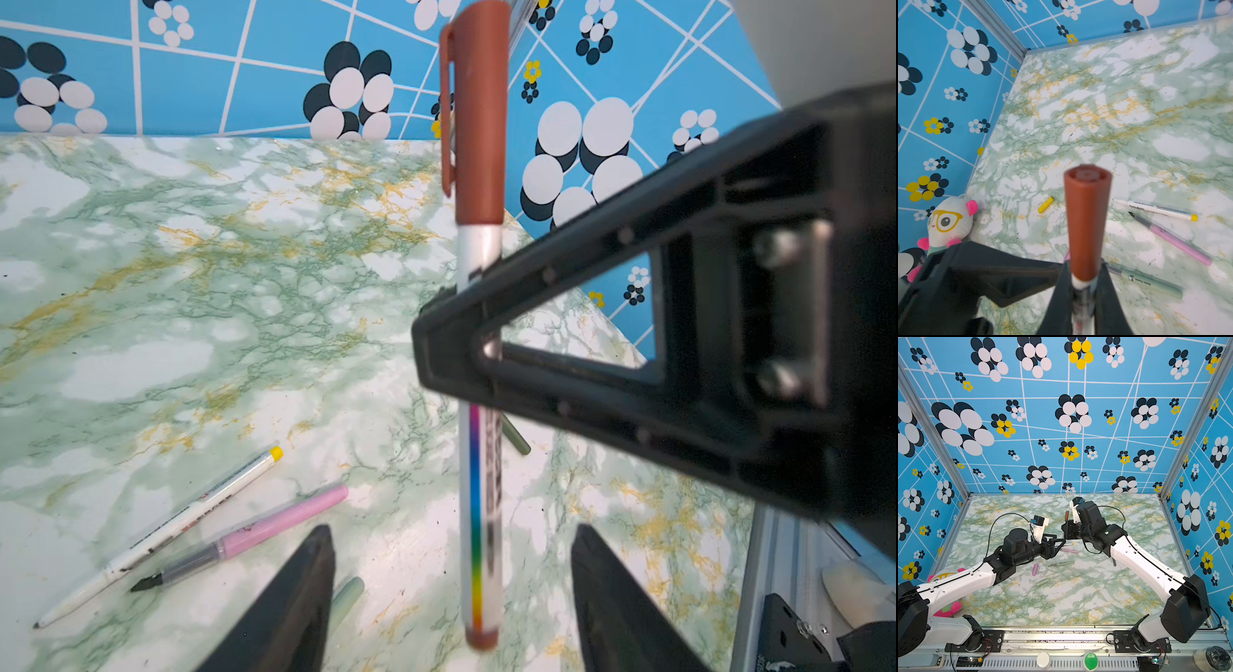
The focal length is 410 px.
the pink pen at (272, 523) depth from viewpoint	261 millimetres
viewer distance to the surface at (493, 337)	85 millimetres
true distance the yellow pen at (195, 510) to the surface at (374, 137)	588 millimetres
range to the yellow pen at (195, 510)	243 millimetres
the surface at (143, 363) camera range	283 millimetres
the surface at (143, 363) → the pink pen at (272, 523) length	139 millimetres
